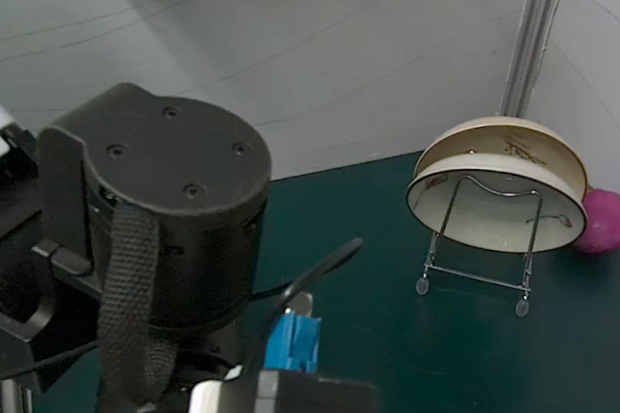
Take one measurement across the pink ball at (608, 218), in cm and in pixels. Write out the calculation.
True size ≈ 7.1 cm
Edges: (600, 252), (615, 192)
Size in the image = sqrt((615 - 600)^2 + (252 - 192)^2) = 62 px
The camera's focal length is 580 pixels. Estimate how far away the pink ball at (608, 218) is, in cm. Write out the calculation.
Depth = focal length * true size / size in the image = 580 * 7.1 / 62 = 66.4 cm
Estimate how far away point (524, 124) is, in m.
0.535
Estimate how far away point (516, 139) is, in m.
0.535
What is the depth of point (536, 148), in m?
0.537
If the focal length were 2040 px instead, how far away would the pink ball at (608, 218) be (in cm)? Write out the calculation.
Depth = focal length * true size / size in the image = 2040 * 7.1 / 62 = 233.6 cm
